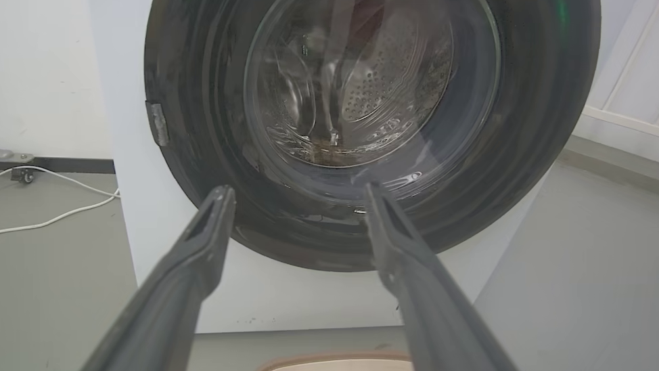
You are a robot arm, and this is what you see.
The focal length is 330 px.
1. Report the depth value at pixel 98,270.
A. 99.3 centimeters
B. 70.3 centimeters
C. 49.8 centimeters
B
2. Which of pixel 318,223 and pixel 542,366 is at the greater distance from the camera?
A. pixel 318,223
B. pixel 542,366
B
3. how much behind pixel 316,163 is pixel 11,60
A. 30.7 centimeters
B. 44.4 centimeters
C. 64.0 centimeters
A
